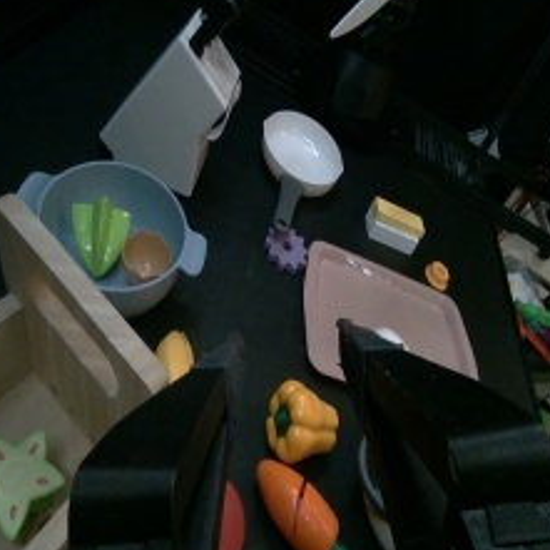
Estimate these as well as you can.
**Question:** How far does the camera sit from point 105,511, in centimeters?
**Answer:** That's 6.9 cm.

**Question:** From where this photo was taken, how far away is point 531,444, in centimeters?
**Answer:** Its depth is about 7.1 cm.

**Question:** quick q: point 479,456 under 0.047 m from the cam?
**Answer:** no

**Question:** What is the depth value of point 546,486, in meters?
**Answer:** About 0.070 m.

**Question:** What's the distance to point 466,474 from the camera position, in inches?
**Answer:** 2.7 in or so.

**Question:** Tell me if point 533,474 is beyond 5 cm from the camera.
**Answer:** yes

